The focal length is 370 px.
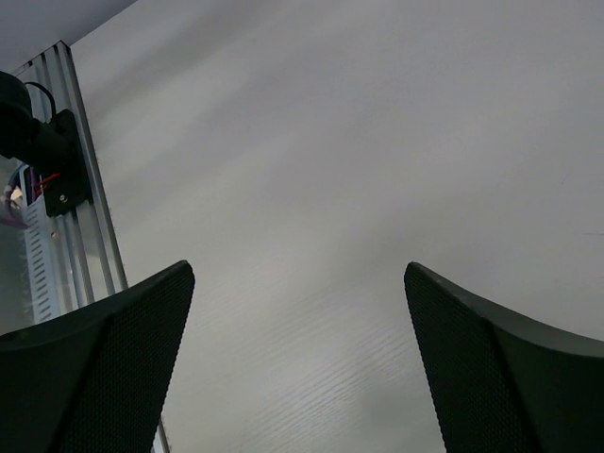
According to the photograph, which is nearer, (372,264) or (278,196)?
(372,264)

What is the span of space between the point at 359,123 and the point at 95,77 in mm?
485

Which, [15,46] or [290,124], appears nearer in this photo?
[290,124]

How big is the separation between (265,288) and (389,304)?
12.7 centimetres

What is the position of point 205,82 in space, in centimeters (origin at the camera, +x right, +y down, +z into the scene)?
(-14.4, -21.1, 54.1)

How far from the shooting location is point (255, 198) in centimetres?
43.5

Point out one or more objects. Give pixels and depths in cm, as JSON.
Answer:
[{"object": "rail", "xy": [81, 257], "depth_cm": 48.0}]

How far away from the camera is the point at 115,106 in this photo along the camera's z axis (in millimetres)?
583

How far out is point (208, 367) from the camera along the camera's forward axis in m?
0.373

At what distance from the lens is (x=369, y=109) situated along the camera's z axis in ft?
1.430

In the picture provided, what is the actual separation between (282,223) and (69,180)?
344 mm

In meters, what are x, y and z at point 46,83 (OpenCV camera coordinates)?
(-0.469, -0.261, 0.668)

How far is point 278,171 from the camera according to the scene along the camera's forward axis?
440 mm

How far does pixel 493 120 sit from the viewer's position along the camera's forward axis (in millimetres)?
385

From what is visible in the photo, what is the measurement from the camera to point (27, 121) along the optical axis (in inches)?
18.55

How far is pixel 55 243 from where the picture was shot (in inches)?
19.83

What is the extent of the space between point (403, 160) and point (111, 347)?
36.0 centimetres

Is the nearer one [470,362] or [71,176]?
[470,362]
